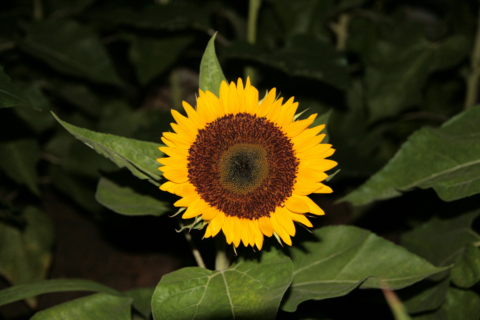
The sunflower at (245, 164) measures one hundred forty-five millimetres across.
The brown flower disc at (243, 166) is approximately ninety-one millimetres in width.
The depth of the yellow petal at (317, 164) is five hundred fourteen millimetres.
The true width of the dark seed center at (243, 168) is forty-two millimetres.
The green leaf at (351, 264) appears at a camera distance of five hundred sixty-nine millimetres.
